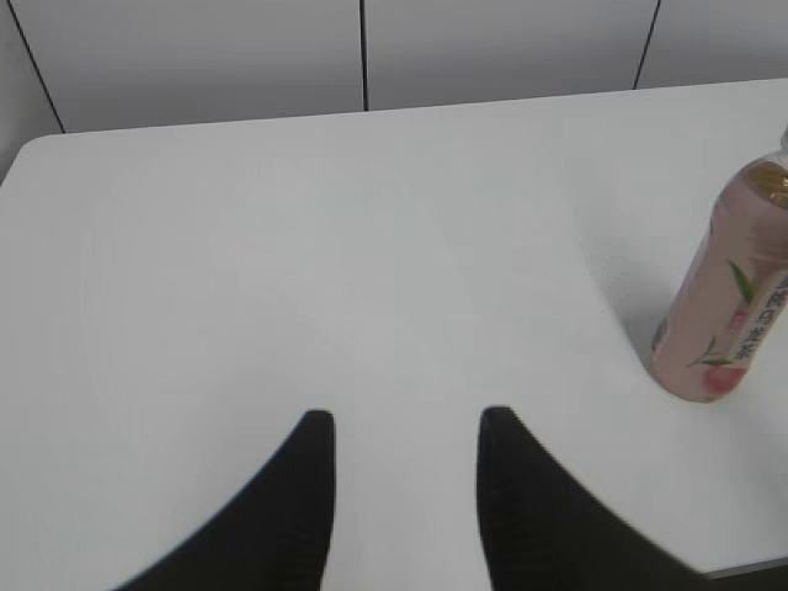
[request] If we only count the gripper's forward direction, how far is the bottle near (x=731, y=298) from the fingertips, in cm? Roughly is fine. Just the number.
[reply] 23
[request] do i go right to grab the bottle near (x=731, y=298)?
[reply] yes
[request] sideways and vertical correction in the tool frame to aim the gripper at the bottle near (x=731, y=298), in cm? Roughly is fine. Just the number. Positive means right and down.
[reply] (20, 7)
